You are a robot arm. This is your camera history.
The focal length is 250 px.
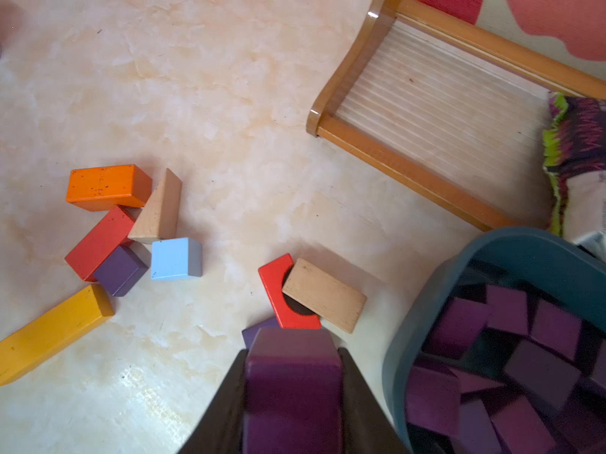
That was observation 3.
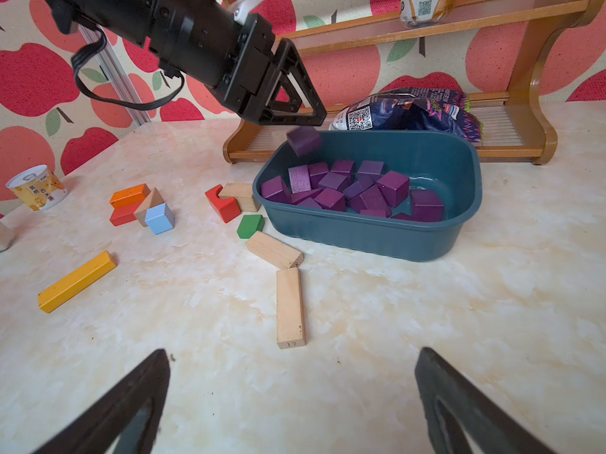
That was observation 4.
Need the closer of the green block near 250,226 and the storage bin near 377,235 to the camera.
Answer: the storage bin
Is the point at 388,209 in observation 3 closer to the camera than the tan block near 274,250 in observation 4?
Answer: yes
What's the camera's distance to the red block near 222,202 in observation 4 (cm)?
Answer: 36.8 cm
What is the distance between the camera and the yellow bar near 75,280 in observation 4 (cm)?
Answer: 32.9 cm
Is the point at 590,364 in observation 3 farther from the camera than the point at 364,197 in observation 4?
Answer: no
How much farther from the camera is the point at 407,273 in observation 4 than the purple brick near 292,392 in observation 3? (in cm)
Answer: 19.7 cm
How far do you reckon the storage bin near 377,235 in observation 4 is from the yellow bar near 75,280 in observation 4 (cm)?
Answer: 39.2 cm
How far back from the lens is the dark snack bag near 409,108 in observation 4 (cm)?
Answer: 35.4 cm
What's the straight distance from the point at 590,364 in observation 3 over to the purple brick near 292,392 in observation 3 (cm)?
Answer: 23.7 cm
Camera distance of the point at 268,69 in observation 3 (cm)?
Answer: 28.3 cm
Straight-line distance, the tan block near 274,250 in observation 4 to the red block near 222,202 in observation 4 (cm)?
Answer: 12.0 cm
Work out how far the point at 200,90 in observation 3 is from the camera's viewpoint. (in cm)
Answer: 27.4 cm
